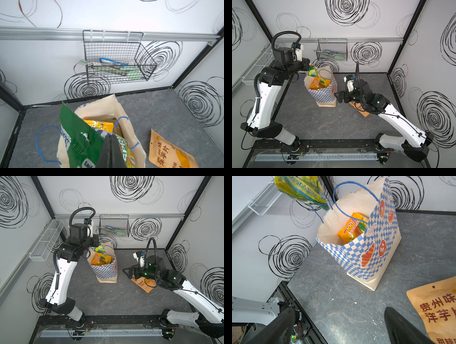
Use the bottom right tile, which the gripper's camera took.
In order to align with the orange-tan pouch near (446, 310), should the arm translate left or right? Answer in a sentence.
I'm going with right.
The green-yellow packet near (301, 187) sideways from the fingers: how far? Tell me briefly.
From here, 0.064m left.
As viewed from the wrist camera, by how much is the green-yellow packet near (301, 187) above or below the gripper's line? Answer in a sentence.
Go 0.113m up.
